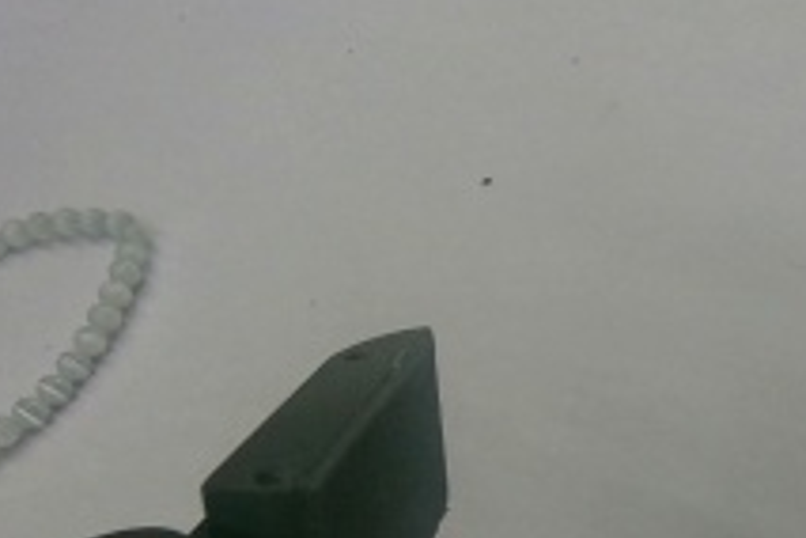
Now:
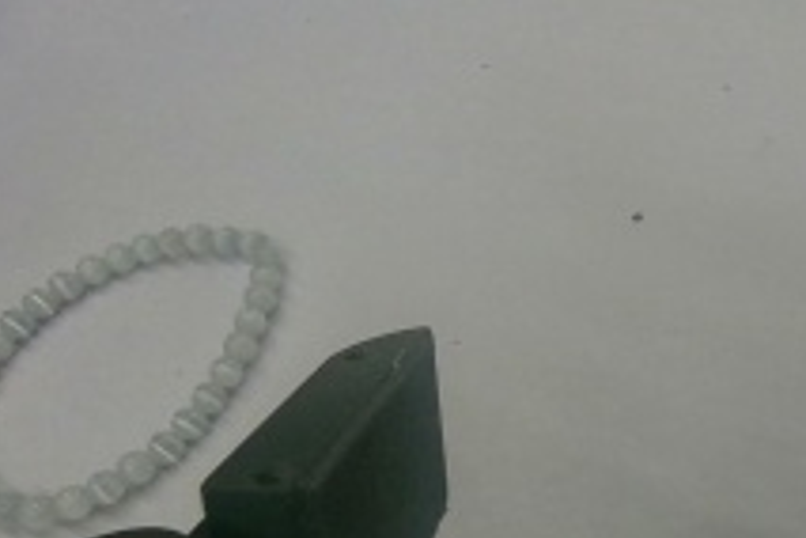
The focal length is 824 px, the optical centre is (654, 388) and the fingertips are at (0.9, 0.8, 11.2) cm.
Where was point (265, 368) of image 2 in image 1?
[131, 337]
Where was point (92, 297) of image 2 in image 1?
out of view
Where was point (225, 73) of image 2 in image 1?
[97, 70]
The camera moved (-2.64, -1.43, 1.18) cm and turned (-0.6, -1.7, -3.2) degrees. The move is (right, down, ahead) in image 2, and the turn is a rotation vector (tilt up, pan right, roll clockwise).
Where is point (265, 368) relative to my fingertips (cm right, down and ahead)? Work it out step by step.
Match in image 1: (131, 337)
Lens distortion: small
Corrected for the turn = (131, 337) rotated by (0.6, 1.7, 3.2) degrees = (168, 301)
Disparity in x = 168 - 265 = -97 px
Pixels from centre = 168 - 654 = -486 px
Depth = (focal length × move right - pixels from centre × move ahead) / disparity = (824 × (-2.64) - (-486) × 1.18) / (-97) = (-2175.36 - (-573.48)) / (-97) = -1601.88 / (-97) = 16.5 cm
Right of the camera = (x - centre x) × depth / focal length = (265 - 654) × 16.5 / 824 = -7.8 cm
Down from the camera = (y - centre y) × depth / focal length = (368 - 388) × 16.5 / 824 = -0.4 cm
From the fingertips = (right, down, depth) - fingertips = (-7.8, -0.4, 16.5) - (0.9, 0.8, 11.2) = (-8.7, -1.2, 5.3) cm
Would the fingertips close on that exact spot? no
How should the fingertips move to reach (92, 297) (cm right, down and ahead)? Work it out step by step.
Match in image 1: out of view, so can't triangulate
Estimated depth ≈ 16.8 cm
Right of the camera = (x - centre x) × depth / focal length = (92 - 654) × 16.8 / 824 = -11.5 cm
Down from the camera = (y - centre y) × depth / focal length = (297 - 388) × 16.8 / 824 = -1.9 cm
From the fingertips = (right, down, depth) - fingertips = (-11.5, -1.9, 16.8) - (0.9, 0.8, 11.2) = (-12.4, -2.7, 5.6) cm
Would the fingertips close on that exact spot? no
